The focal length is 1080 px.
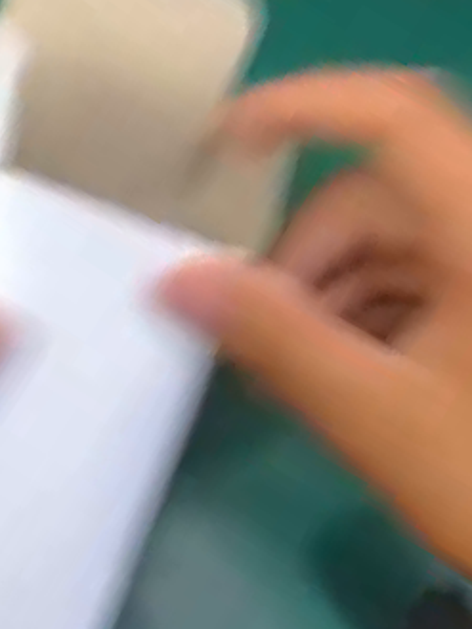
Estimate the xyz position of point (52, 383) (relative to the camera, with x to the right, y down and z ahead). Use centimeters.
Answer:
(-4.6, 1.7, 26.8)

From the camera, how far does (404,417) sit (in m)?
0.24

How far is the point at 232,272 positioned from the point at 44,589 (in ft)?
0.34

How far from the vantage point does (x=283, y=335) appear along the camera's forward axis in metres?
0.24

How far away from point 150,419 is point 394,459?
0.205ft

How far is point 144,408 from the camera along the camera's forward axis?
0.881 ft

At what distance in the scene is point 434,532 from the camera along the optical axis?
24.4 centimetres

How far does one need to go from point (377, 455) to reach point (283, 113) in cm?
8.2

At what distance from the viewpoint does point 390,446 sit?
24.2cm

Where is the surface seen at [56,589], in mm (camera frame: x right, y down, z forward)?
(-47, 72, 283)

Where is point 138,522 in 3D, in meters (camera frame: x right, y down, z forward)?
(-0.025, 0.053, 0.278)

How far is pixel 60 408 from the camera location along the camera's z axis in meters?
0.27

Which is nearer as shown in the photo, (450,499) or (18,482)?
(450,499)

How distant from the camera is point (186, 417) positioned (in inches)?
10.64

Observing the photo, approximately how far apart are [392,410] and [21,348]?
0.09 metres

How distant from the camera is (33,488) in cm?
27.6

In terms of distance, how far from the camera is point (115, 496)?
0.28m

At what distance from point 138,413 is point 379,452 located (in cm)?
6.2

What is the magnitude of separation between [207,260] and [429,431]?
0.06 m

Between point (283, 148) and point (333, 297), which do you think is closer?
point (283, 148)

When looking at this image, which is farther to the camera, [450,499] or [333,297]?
[333,297]
